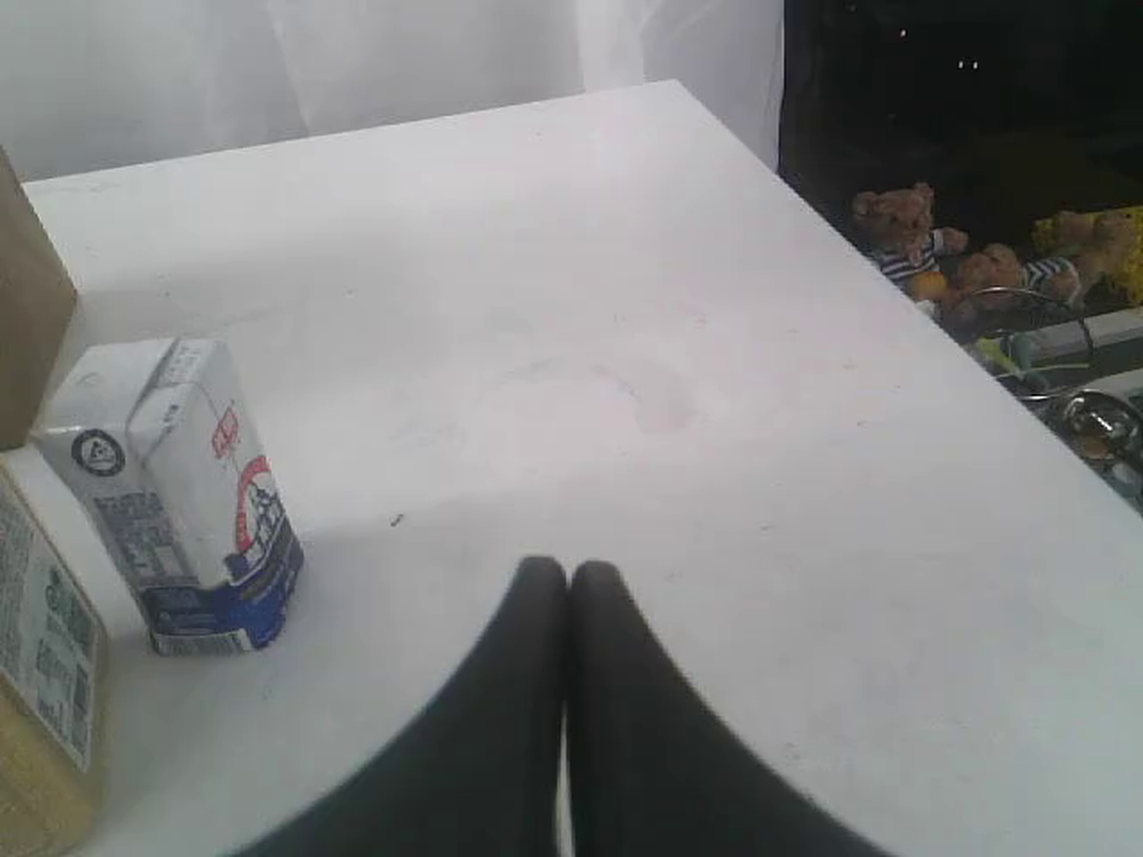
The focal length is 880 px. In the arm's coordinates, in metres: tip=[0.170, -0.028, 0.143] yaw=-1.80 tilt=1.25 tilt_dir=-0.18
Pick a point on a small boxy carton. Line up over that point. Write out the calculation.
Small boxy carton: at (181, 491)
Going straight down, the gripper lands: below the image
Offset right in the image ~ -0.125 m
Offset up in the image ~ 0.114 m
Image right, in the arm's axes = (cos(yaw), sin(yaw)) = (cos(-1.80), sin(-1.80)) = (-0.227, -0.974)
Image up, in the arm's axes = (-sin(yaw), cos(yaw)) = (0.974, -0.227)
Move = offset right * image right + offset up * image up = -0.125 * (-0.227, -0.974) + 0.114 * (0.974, -0.227) = (0.139, 0.096) m
New position = tip + move = (0.170, -0.028) + (0.139, 0.096) = (0.309, 0.068) m
Length of the move = sqrt(0.139**2 + 0.096**2) = 0.169 m
Already lined up (within 0.02 m)? 0.169 >= 0.02, so no
